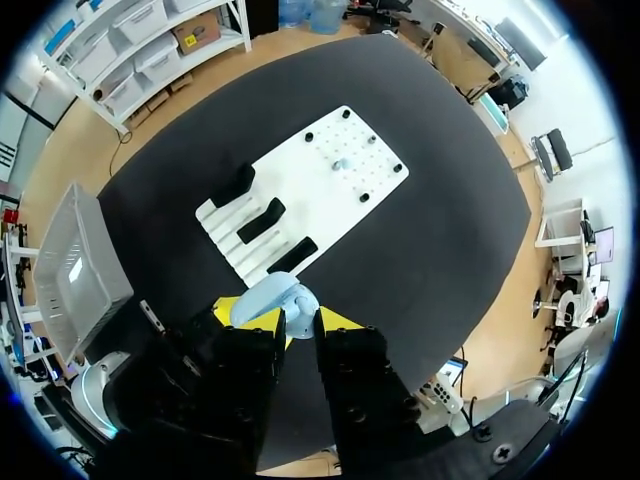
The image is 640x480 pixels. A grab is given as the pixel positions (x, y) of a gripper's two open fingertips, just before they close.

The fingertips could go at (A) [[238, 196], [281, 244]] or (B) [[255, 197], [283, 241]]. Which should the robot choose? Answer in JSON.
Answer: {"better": "B", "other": "blocked"}

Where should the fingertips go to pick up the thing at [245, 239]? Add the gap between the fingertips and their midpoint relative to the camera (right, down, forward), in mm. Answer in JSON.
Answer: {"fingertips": [[252, 211], [273, 237]], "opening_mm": 43, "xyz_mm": [-57, -12, 268]}

